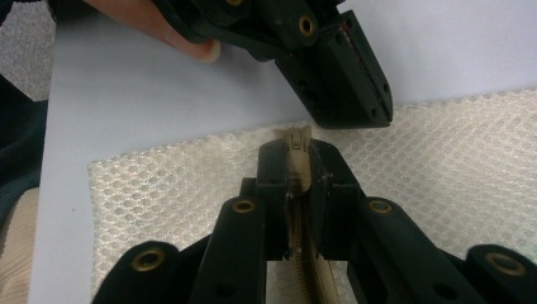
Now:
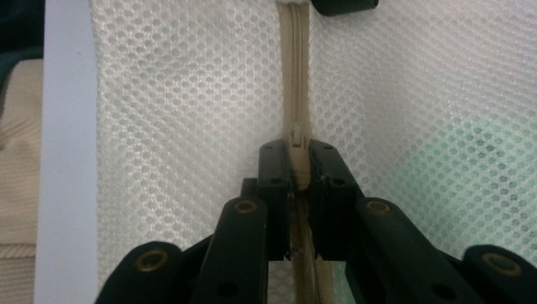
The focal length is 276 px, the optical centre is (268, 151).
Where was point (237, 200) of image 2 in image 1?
on the gripper
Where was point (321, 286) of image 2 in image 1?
moved
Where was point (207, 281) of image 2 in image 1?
on the gripper
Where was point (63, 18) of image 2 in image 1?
[60, 169]
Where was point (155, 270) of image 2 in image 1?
on the gripper
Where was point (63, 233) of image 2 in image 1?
out of view
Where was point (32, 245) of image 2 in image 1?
out of view
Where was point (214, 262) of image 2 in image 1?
on the gripper
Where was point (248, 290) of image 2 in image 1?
on the gripper
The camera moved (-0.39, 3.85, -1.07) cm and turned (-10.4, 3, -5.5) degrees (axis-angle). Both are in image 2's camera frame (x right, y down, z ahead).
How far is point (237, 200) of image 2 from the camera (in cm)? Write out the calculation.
In image 1: it moves with the camera, so can't triangulate
Depth by eye: about 7.3 cm
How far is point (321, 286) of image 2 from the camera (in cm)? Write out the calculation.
In image 1: it moved, so can't triangulate
Depth by eye: about 8.9 cm
